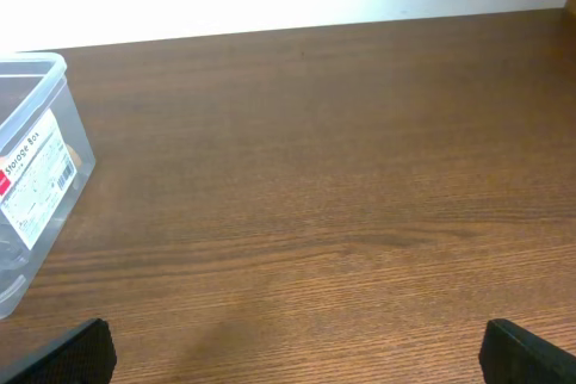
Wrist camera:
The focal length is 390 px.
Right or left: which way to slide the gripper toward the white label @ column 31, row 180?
left
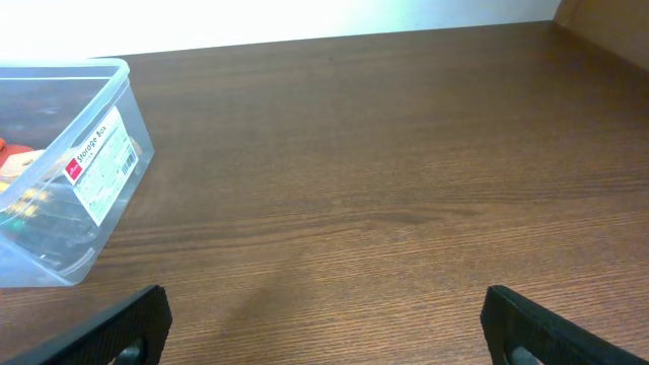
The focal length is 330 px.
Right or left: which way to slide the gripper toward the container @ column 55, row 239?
left
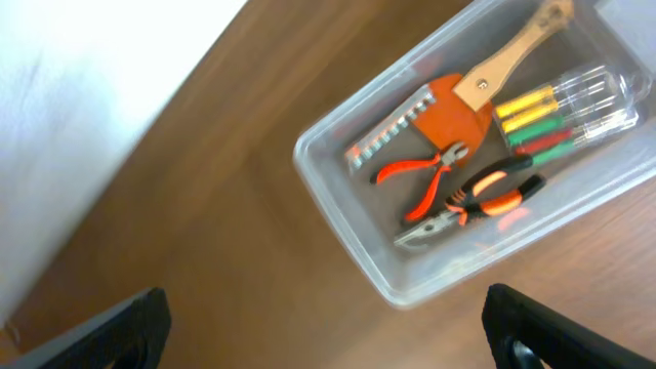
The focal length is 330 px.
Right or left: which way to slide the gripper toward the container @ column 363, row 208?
right
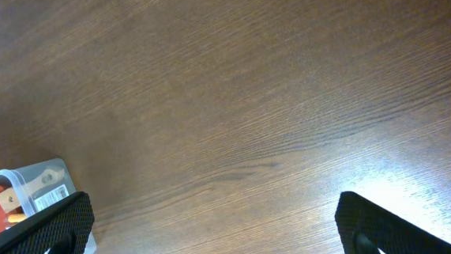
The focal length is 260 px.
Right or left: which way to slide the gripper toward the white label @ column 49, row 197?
left
